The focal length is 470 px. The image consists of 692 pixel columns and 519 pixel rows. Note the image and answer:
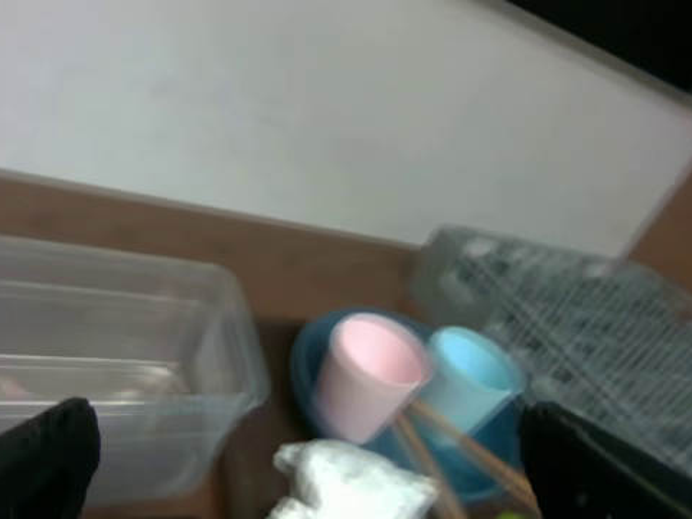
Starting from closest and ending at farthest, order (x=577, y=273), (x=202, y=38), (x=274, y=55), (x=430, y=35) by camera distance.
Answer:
1. (x=202, y=38)
2. (x=274, y=55)
3. (x=430, y=35)
4. (x=577, y=273)

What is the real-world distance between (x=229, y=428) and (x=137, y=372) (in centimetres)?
13.1

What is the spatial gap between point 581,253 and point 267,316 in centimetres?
55.5

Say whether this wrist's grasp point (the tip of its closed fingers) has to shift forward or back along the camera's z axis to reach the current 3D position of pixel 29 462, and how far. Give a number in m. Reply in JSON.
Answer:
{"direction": "back", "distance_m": 0.026}

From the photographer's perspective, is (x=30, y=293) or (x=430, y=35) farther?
(x=430, y=35)

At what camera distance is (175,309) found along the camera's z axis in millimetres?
328

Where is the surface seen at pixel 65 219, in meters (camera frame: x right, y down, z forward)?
(-0.307, -0.043, 0.486)

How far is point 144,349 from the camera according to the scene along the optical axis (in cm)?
34.4

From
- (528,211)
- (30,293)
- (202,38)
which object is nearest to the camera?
(30,293)

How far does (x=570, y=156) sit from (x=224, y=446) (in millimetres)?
749

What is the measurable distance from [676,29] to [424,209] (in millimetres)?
487

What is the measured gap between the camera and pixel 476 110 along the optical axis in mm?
700

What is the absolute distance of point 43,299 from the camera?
29.2cm

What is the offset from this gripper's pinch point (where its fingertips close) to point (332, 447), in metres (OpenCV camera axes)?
(-0.001, 0.092, 0.219)

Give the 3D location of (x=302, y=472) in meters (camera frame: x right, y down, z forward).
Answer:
(-0.030, 0.143, 0.312)

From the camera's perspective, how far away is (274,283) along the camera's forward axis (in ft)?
1.778

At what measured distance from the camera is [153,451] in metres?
0.249

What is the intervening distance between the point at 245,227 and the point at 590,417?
0.447 meters

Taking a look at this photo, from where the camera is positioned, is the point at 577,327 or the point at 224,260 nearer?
the point at 224,260

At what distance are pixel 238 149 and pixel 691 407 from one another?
2.131ft

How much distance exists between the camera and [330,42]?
1.858ft

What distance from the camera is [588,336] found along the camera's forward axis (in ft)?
2.266

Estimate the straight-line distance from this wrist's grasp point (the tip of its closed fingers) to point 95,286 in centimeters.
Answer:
25.8

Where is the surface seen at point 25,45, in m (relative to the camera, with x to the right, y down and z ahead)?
(-0.326, -0.218, 0.446)

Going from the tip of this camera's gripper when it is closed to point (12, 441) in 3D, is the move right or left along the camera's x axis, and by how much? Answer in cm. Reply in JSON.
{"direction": "left", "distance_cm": 4.4}

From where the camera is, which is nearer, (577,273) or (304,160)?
(304,160)

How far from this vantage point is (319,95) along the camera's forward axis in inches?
23.51
